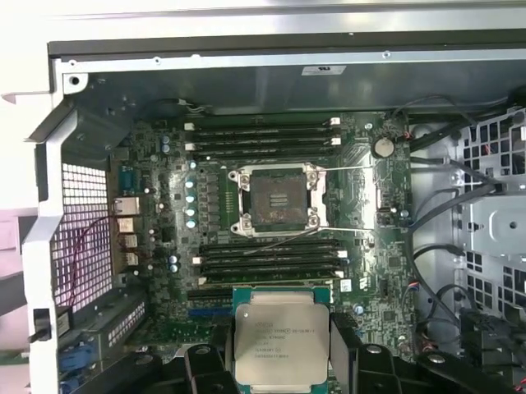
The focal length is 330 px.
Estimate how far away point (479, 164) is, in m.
0.333
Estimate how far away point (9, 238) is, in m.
0.347
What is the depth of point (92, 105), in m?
0.226
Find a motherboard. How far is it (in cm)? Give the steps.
Position in the image: (283, 199)
Edges: (120, 236), (401, 234)
Apparent span = sqrt((401 - 120)^2 + (236 - 234)^2) = 281 px
Real span: about 29.5 cm
Depth = focal length * real span / apparent span = 330 * 29.5 / 281 = 34.6 cm
